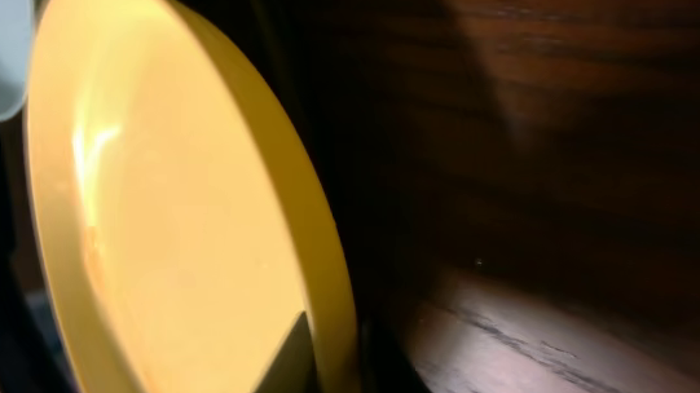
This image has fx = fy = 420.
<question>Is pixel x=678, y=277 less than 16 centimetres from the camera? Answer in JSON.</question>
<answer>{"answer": true}</answer>
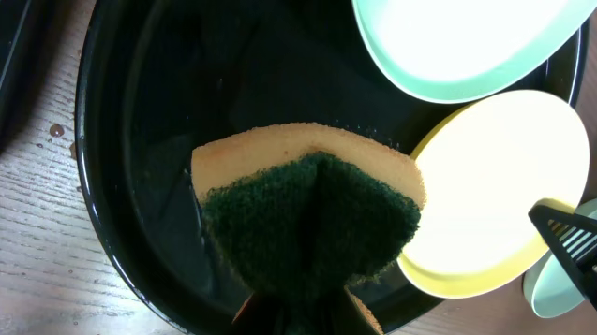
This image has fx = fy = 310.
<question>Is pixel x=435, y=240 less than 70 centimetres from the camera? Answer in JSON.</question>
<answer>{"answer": true}</answer>
